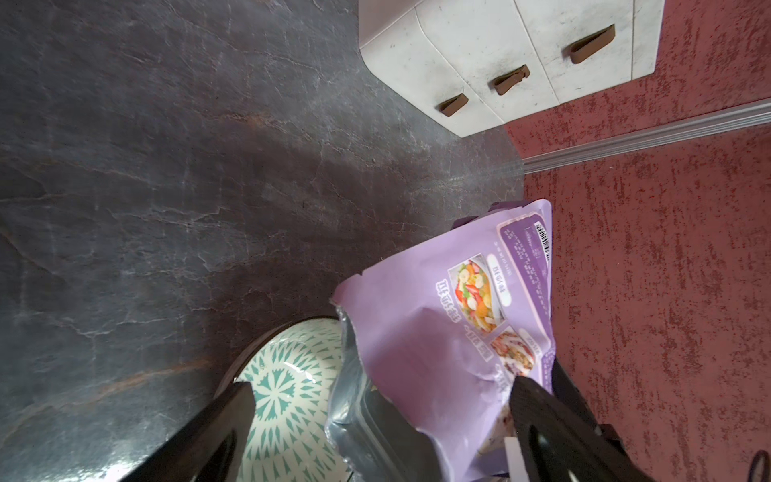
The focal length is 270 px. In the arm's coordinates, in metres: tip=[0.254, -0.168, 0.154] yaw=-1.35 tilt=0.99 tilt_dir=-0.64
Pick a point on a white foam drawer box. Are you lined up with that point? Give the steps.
White foam drawer box: at (483, 62)
Spot straight below the gripper: (263, 347)
Gap right in the picture ≈ 0.211 m
Gap up in the picture ≈ 0.256 m
Picture right, in the arm's axes = (cos(yaw), sin(yaw)) = (cos(-1.35), sin(-1.35)) = (0.219, -0.976)
Picture up, in the arm's axes = (-sin(yaw), cos(yaw)) = (0.976, 0.219)
Move = gap right × picture right + gap up × picture up = 0.211 × (0.219, -0.976) + 0.256 × (0.976, 0.219) = (0.296, -0.150) m
New position = tip + move = (0.254, -0.168) + (0.296, -0.150) = (0.550, -0.318) m
Length of the move = √(0.296² + (-0.150)²) = 0.332 m
Lined up (within 0.02 m)? 0.332 ≥ 0.02, so no
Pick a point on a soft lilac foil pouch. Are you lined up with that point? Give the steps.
Soft lilac foil pouch: at (448, 337)
Spot straight below the gripper: (263, 347)
Gap right in the picture ≈ 0.051 m
Gap up in the picture ≈ 0.009 m
Picture right, in the arm's axes = (cos(yaw), sin(yaw)) = (cos(-1.35), sin(-1.35)) = (0.219, -0.976)
Picture up, in the arm's axes = (-sin(yaw), cos(yaw)) = (0.976, 0.219)
Move = gap right × picture right + gap up × picture up = 0.051 × (0.219, -0.976) + 0.009 × (0.976, 0.219) = (0.020, -0.048) m
New position = tip + move = (0.254, -0.168) + (0.020, -0.048) = (0.274, -0.216) m
Length of the move = √(0.020² + (-0.048)²) = 0.052 m
Lined up (within 0.02 m)? 0.052 ≥ 0.02, so no
